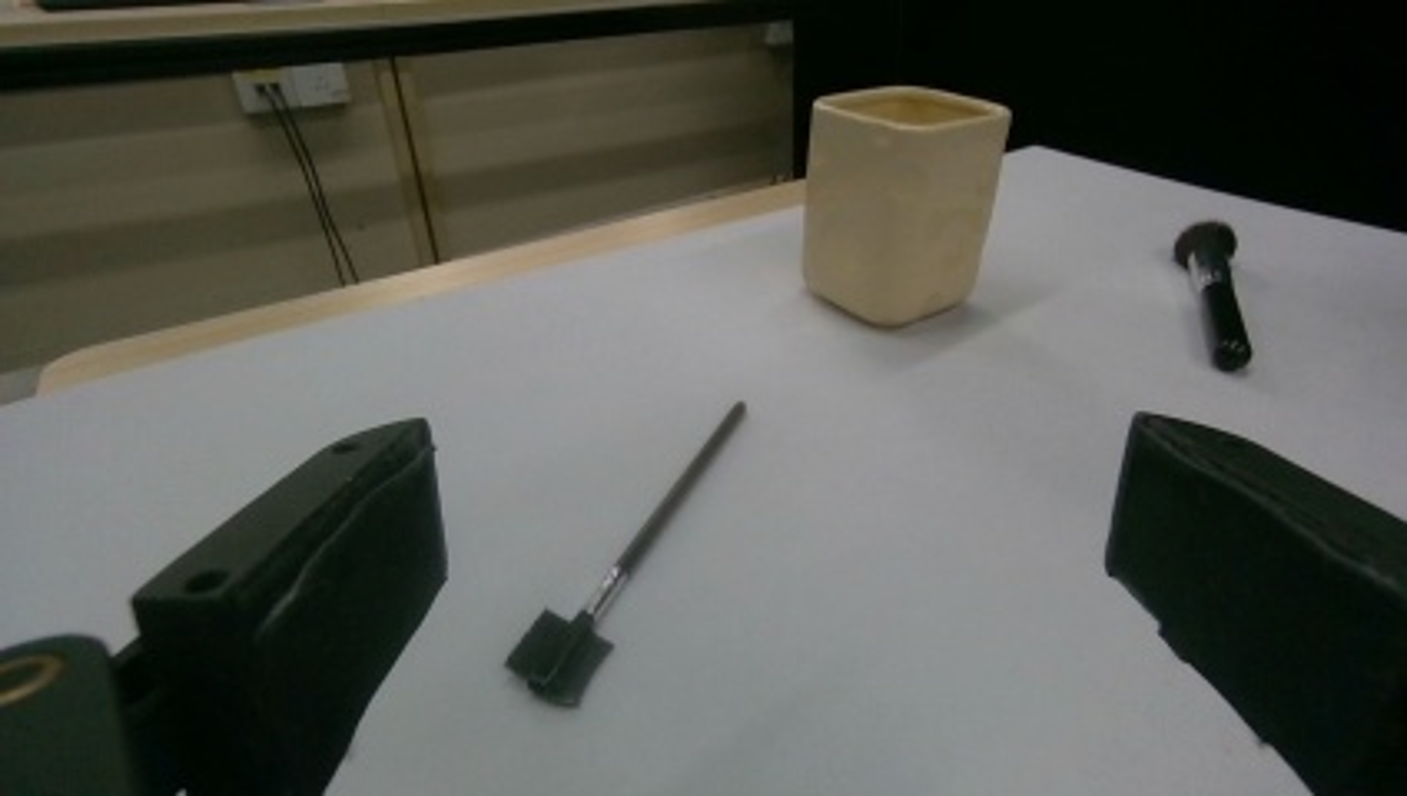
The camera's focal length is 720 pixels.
check: width of the cream square cup < 4.2 cm? Answer yes or no.

no

Now find how far the thin black flat brush at pixel column 642, row 548 is from the thick black powder brush at pixel column 1212, row 296. Reply in plain English.

About 35.4 cm apart.

Which is farther away in this picture, the cream square cup or the thin black flat brush at pixel column 642, row 548? Reply in plain English.

The cream square cup is the more distant one.

